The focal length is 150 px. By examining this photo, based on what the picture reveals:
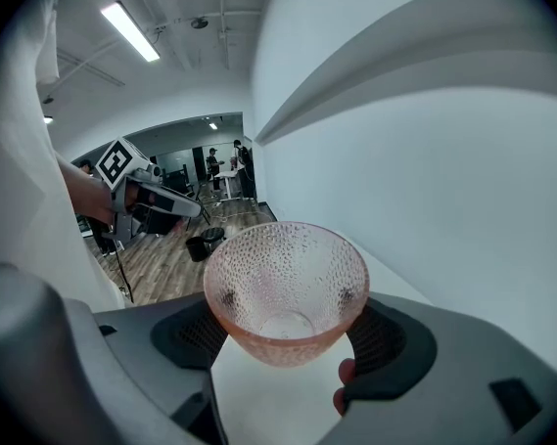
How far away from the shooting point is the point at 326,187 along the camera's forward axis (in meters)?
0.838

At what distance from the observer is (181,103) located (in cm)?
222.1

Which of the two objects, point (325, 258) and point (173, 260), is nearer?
point (325, 258)

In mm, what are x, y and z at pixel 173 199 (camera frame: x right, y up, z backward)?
(-162, 35, -204)

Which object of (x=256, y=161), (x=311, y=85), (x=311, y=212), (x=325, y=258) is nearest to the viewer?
(x=325, y=258)

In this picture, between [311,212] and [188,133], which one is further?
[188,133]

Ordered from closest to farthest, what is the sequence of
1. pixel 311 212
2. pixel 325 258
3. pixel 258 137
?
pixel 325 258
pixel 311 212
pixel 258 137

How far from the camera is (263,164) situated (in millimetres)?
3140

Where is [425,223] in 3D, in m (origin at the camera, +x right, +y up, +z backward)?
(0.417, -0.006, -0.313)

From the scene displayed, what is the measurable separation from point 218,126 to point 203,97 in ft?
7.496

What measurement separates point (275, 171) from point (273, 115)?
3.101 feet

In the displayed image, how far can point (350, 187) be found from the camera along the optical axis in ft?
2.041

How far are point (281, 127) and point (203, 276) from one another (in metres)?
1.873

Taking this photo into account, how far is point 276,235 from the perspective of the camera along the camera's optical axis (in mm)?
97

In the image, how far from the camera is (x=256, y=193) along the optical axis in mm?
3530

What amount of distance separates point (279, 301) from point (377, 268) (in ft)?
1.557

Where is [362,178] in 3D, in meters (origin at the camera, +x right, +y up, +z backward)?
(0.342, 0.180, -0.537)

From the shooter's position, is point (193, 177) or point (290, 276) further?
point (193, 177)

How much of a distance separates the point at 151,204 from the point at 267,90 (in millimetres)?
1612

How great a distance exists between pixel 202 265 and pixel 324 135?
184.6 cm

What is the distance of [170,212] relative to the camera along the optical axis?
0.208 m

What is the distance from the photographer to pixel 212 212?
336.8cm

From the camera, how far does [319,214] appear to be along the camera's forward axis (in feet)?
3.240
